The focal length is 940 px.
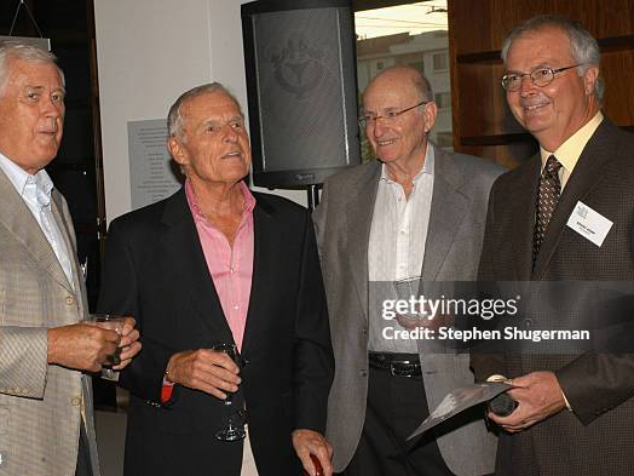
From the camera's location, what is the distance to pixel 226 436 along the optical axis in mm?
2847

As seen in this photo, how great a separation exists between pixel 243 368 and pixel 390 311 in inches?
24.4

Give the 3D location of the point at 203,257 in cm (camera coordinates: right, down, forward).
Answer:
(-36, 6, 302)

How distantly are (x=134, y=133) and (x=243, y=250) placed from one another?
2.83 m

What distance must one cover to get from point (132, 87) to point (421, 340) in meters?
3.12

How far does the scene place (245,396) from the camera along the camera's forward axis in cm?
296

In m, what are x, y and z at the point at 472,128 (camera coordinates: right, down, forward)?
(0.98, -0.69, 5.97)

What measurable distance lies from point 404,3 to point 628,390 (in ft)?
14.9

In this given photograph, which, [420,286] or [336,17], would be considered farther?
[336,17]

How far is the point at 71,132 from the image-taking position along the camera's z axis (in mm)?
7605

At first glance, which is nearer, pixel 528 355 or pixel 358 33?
pixel 528 355

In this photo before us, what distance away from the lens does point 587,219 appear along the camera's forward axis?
8.74ft

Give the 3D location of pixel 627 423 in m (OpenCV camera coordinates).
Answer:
(0.86, 0.52, 2.64)

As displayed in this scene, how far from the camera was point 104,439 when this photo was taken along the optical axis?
6.76 m

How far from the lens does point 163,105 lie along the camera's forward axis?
5.56m

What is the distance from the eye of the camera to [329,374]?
122 inches

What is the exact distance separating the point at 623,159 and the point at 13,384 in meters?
1.80

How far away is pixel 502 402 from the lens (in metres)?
2.62

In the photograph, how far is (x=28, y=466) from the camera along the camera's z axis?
265 centimetres

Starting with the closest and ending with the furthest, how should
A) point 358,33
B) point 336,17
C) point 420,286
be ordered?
point 420,286 → point 336,17 → point 358,33

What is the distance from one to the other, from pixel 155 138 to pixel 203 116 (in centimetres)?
261

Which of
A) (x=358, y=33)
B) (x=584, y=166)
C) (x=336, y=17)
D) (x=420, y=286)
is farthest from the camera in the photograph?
(x=358, y=33)
